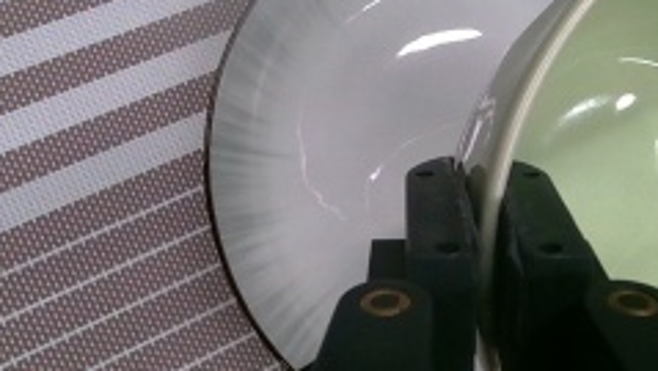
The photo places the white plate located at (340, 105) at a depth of 0.204 metres.
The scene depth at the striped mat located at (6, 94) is 0.204 metres.
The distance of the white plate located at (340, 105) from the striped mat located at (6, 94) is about 0.105 metres.
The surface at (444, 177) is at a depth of 0.103 metres.
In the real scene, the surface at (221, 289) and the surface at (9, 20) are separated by 0.110 metres, point to point.
